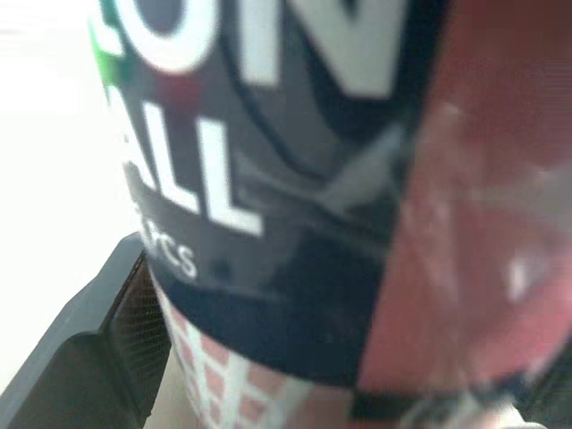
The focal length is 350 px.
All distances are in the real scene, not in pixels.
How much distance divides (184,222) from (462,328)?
0.048 metres

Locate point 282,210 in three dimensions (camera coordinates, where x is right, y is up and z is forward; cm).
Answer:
(-0.1, 0.1, 5.1)

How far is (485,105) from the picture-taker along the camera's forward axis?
0.157 ft

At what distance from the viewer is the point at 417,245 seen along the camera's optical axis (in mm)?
50

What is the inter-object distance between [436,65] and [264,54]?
23 mm

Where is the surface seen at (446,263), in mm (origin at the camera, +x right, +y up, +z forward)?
(23, -7, 51)

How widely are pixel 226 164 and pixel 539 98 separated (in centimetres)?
4.3

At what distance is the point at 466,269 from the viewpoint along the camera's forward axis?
5.1cm

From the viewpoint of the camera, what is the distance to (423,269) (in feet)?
0.168

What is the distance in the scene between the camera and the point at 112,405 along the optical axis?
60mm

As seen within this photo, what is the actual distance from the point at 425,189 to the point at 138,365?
5.7 centimetres

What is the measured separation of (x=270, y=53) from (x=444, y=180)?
0.102 ft

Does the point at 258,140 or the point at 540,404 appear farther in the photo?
the point at 540,404

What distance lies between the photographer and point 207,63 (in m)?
0.045

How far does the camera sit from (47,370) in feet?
0.167

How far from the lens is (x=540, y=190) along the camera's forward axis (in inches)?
2.06

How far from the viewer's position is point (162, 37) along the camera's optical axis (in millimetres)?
46

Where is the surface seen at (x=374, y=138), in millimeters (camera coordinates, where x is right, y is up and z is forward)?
(12, 11, 49)
